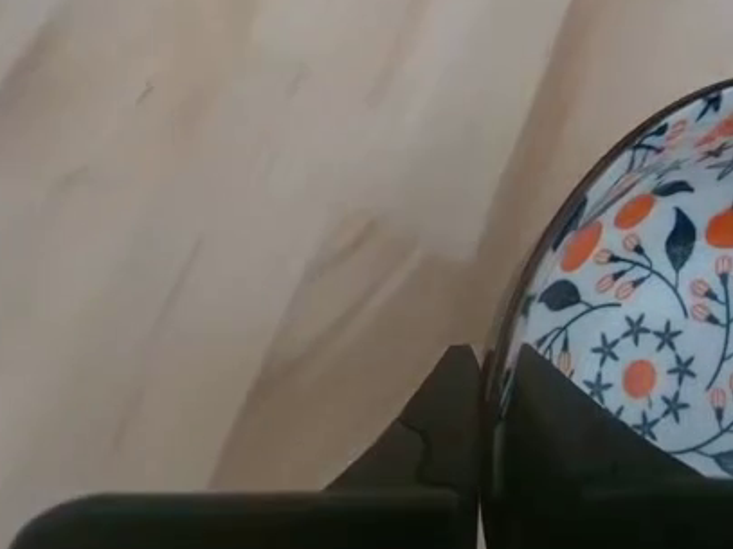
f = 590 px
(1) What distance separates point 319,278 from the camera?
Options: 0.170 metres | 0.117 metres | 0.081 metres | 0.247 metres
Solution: 0.170 metres
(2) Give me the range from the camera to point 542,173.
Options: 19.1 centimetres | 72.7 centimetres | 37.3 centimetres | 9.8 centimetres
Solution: 19.1 centimetres
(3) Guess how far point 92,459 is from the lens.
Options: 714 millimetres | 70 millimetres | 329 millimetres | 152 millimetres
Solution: 152 millimetres
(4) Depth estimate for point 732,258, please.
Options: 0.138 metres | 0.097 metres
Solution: 0.138 metres
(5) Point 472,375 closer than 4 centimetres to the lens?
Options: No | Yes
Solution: No
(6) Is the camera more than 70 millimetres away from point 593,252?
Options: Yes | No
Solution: Yes
